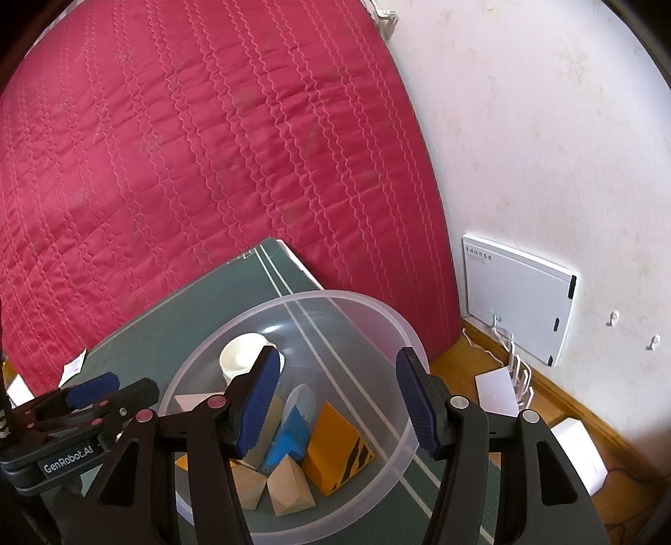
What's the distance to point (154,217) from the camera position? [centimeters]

Close to 47.2 centimeters.

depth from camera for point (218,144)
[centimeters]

It's about 47.3 centimeters away.

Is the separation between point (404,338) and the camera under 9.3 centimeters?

no

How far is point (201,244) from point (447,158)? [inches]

Estimated: 27.1 inches.

